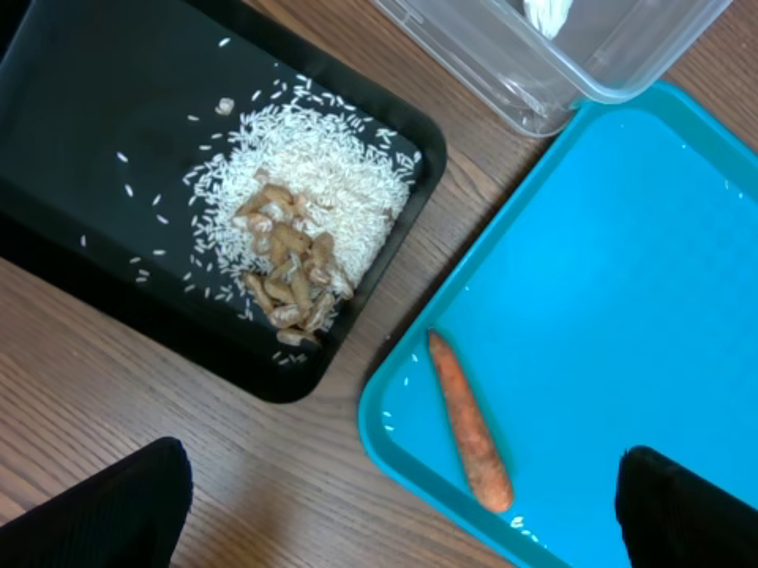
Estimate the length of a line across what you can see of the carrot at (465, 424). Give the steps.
True size ≈ 12.5 cm
Edges: (428, 333), (501, 512)
Size in the image = √((501 − 428)² + (512 − 333)²) = 193 px
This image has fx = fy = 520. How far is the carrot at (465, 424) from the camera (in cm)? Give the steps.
Depth = focal length × true size / size in the image = 520 × 12.5 / 193 = 33.7 cm
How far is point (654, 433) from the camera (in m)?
0.353
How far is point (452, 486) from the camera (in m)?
0.349
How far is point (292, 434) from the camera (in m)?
0.341
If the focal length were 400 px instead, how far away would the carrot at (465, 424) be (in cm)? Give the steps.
Depth = focal length × true size / size in the image = 400 × 12.5 / 193 = 25.9 cm
